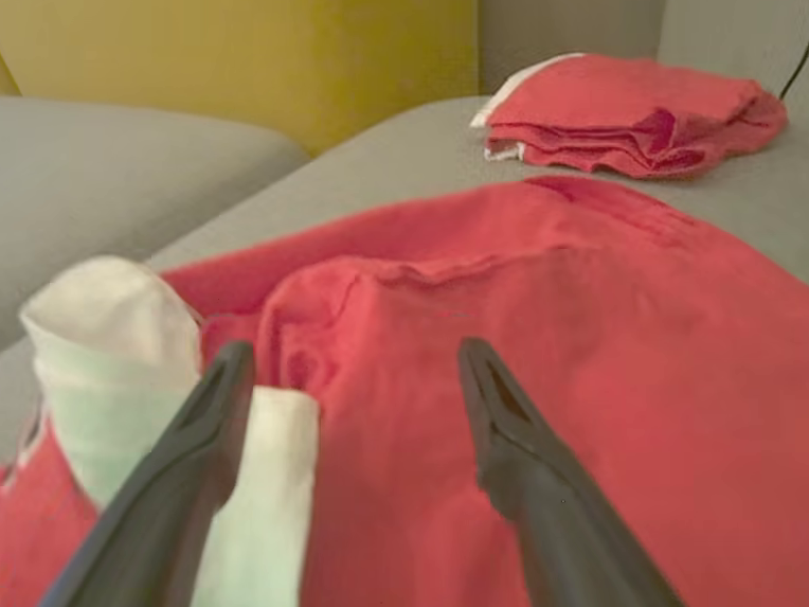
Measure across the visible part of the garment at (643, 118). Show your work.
Actual span ≈ 18.3 cm
Edges: (491, 98), (774, 136)
Apparent span = √((774 - 491)² + (136 - 98)²) = 286 px
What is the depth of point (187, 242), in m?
0.355
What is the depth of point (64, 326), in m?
0.112
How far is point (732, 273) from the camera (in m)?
0.227
